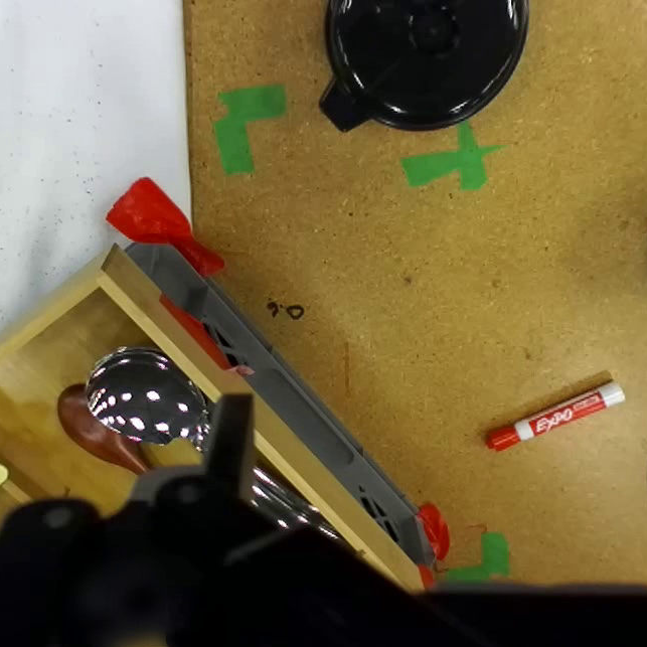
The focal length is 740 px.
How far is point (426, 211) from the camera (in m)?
0.558
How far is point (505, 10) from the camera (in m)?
0.440
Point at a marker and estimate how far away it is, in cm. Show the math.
Position in the image: (604, 396)
Opposite edges: (486, 444), (622, 389)
Apparent span = √((622 − 486)² + (444 − 389)²) = 147 px
Physical span ≈ 12.2 cm
Depth = focal length × physical span ÷ apparent span = 740 × 12.2 ÷ 147 = 61.4 cm
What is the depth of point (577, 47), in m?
0.510
